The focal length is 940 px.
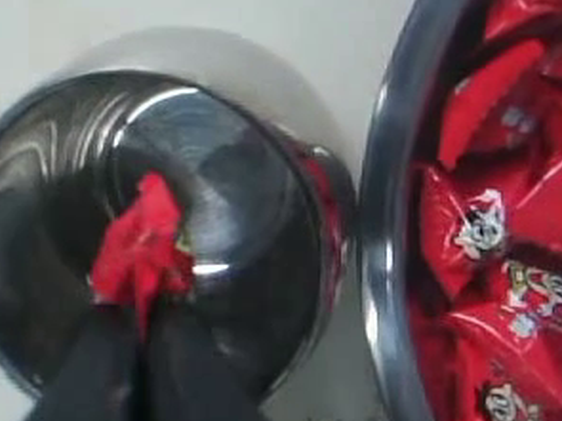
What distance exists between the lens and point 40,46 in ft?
0.765

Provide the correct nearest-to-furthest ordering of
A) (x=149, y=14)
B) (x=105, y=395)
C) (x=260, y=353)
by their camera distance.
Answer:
(x=105, y=395) → (x=260, y=353) → (x=149, y=14)

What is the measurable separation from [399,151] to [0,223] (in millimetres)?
81

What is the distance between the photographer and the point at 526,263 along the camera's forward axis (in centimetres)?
22.5

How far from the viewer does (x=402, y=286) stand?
202mm

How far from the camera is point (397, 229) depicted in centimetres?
19.9

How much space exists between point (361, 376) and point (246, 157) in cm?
6.5

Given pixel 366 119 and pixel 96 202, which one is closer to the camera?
pixel 96 202

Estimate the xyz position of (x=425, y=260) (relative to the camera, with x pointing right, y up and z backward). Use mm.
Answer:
(31, -10, -214)

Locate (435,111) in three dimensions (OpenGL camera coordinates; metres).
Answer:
(0.031, 0.021, -0.199)

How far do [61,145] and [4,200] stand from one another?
21mm

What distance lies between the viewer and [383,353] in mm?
205

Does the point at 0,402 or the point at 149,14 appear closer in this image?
the point at 149,14

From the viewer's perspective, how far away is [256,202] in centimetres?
22.1

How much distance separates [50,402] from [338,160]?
14.7 cm

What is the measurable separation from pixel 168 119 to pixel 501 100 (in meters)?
0.074

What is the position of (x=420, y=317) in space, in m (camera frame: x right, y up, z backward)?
(0.029, -0.023, -0.212)

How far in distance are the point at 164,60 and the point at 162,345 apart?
13.8cm

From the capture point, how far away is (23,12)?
23.1 centimetres

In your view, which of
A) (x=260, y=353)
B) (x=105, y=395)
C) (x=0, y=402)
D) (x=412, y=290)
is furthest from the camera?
(x=0, y=402)

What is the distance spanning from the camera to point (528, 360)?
0.213 m

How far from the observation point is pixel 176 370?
3.84 inches

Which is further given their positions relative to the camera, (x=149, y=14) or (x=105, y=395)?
(x=149, y=14)
